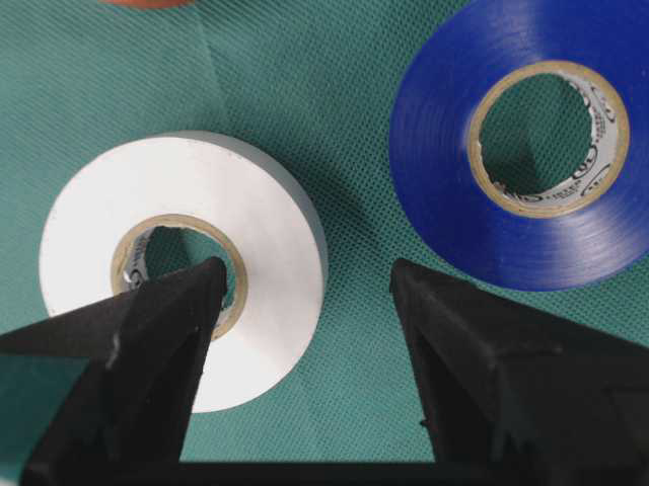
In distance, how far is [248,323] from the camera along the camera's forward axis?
0.567 feet

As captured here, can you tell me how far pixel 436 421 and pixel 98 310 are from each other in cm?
6.3

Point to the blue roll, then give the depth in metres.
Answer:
(446,152), 0.157 metres

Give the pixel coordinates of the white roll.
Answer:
(101, 223)

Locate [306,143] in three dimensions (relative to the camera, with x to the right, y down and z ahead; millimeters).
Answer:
(-4, -30, 178)

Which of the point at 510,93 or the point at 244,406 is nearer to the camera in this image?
the point at 510,93

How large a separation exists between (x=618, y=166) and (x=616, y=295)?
0.043 m

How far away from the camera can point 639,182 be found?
154 mm

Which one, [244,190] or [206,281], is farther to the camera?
[244,190]

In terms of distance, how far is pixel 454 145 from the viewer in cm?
15.7

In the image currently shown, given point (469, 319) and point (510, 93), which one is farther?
point (510, 93)

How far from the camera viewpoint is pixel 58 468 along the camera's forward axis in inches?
3.05

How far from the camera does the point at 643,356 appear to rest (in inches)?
3.55

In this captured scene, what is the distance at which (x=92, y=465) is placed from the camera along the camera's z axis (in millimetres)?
82

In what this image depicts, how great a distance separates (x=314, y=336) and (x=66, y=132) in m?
0.091

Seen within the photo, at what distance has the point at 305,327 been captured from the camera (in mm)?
172

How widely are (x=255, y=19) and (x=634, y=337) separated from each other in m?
0.135

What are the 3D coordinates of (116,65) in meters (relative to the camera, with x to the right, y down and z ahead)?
(-0.055, -0.050, 0.177)

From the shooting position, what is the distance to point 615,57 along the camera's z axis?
0.487ft
